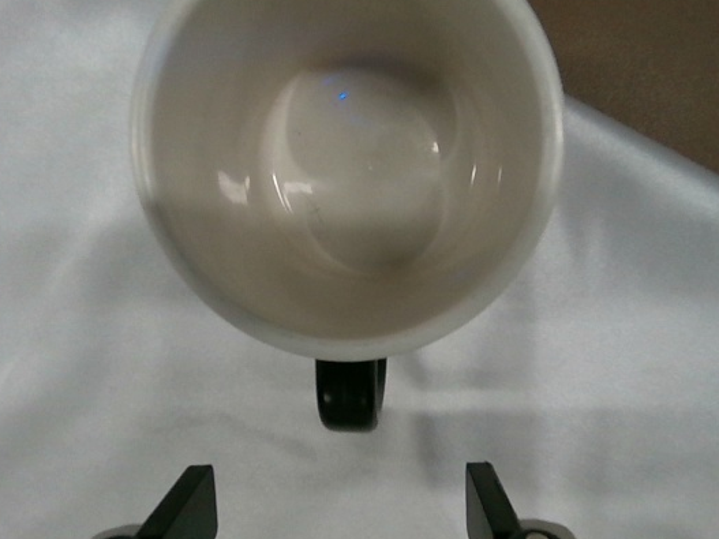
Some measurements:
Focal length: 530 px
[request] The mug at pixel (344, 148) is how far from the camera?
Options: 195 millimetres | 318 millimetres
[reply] 195 millimetres
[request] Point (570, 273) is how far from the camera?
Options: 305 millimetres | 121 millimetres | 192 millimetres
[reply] 192 millimetres
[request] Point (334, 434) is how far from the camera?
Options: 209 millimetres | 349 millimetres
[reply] 209 millimetres
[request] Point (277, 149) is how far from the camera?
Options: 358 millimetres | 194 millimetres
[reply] 194 millimetres
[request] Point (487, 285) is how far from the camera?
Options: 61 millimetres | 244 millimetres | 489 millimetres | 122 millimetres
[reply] 122 millimetres
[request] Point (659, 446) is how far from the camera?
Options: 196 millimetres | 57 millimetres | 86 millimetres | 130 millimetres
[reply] 196 millimetres
